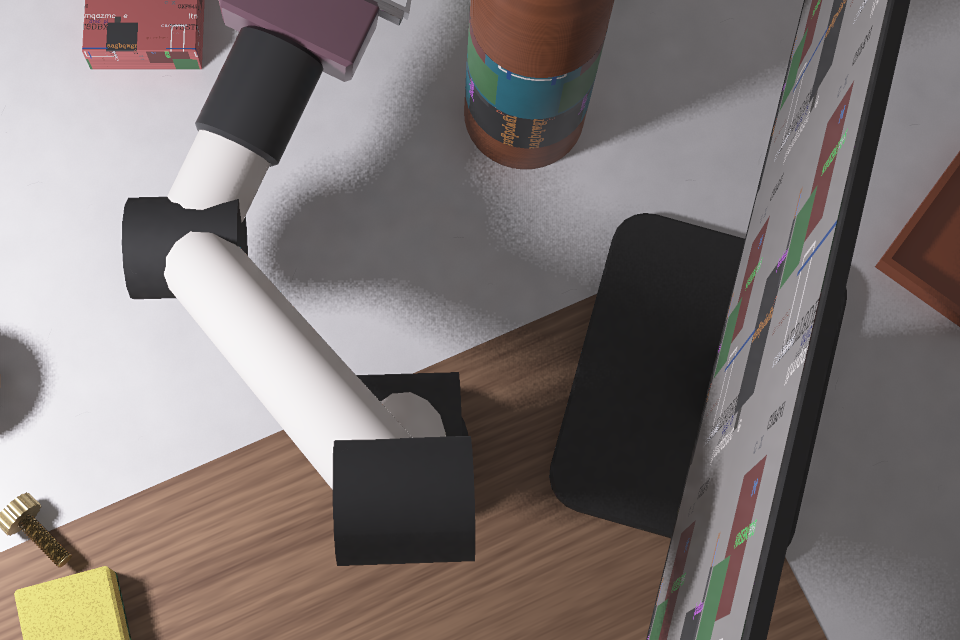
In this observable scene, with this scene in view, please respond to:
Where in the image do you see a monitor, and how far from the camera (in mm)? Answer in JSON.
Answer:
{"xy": [759, 351], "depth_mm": 798}

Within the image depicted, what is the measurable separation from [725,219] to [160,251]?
0.408 metres

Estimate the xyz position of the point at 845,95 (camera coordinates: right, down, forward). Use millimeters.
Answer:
(175, -108, 749)

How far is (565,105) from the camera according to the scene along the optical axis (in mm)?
1028

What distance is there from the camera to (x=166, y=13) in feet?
3.658

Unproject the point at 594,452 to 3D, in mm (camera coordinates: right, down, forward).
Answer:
(78, 90, 1058)

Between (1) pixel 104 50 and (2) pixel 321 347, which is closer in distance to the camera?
(2) pixel 321 347

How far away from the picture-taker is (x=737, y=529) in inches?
27.85

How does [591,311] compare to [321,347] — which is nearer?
[321,347]

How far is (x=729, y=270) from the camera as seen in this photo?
3.600 feet

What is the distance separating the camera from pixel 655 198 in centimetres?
112.2

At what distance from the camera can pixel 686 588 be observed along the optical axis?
0.823 meters

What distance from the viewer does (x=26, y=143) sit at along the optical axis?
3.664ft

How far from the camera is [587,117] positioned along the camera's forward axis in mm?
1137

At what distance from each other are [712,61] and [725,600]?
1.861ft

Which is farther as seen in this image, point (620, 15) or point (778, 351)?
point (620, 15)

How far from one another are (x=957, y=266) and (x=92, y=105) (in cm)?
63.1

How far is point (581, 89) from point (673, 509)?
0.940 ft
